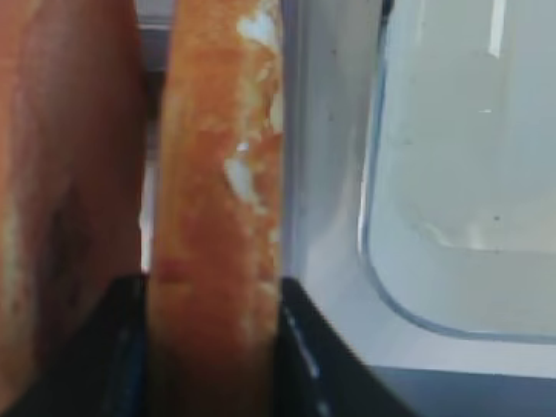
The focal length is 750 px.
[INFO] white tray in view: Yes.
